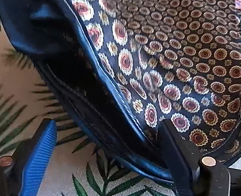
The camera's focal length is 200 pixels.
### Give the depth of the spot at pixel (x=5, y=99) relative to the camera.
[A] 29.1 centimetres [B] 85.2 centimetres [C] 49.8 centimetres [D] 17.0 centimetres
D

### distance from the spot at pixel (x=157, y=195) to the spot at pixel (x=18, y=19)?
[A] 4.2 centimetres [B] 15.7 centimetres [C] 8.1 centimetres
B

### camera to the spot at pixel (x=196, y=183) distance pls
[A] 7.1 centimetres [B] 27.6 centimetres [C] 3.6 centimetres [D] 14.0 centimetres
A

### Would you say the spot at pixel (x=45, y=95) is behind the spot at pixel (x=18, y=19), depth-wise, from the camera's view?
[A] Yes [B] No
A

